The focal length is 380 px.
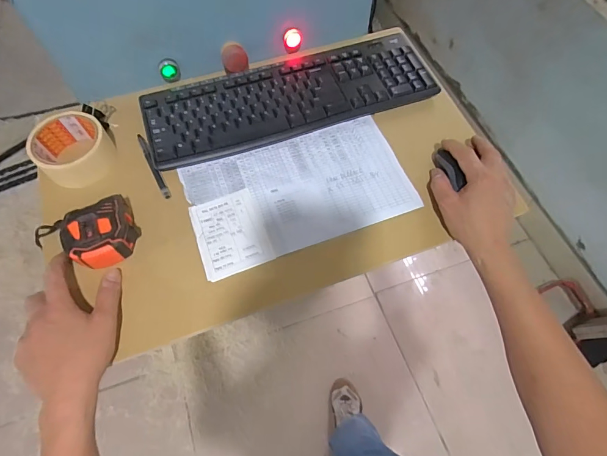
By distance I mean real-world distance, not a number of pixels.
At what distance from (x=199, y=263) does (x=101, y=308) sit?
117 mm

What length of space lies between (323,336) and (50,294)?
45.45 inches

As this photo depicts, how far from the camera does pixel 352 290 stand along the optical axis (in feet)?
5.00

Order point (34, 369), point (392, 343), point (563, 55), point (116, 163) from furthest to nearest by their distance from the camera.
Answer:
point (392, 343), point (563, 55), point (116, 163), point (34, 369)

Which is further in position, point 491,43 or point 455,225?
point 491,43

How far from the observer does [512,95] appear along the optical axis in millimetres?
1456

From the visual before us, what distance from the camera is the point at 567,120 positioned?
4.195 feet

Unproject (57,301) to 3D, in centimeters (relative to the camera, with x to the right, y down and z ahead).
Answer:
(-25.9, 7.7, 39.9)

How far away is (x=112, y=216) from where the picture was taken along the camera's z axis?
1.468 ft

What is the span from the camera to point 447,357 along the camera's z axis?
1456 mm

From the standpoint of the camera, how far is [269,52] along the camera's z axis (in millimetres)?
655

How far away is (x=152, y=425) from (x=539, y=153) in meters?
1.73

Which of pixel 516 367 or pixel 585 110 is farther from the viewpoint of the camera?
pixel 585 110

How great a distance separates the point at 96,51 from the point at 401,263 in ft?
4.31

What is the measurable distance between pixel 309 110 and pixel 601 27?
41.45 inches

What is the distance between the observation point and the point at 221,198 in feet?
1.64

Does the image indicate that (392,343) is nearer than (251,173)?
No

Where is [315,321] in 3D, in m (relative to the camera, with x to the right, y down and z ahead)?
(0.046, 0.360, 1.465)

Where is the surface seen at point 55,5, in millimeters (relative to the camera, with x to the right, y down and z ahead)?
(-298, -267, 456)

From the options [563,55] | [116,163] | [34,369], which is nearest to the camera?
[34,369]

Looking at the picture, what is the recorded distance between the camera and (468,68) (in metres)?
1.67

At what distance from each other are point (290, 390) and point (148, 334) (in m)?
1.07

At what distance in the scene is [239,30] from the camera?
61.3 cm
